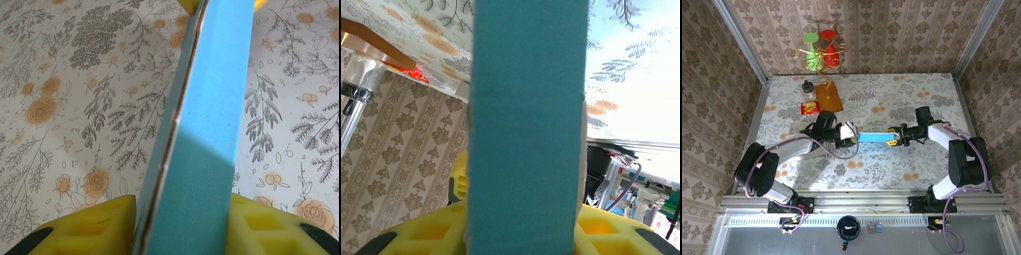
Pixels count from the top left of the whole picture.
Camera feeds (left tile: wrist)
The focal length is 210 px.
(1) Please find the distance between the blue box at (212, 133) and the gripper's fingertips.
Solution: 1.5 inches.
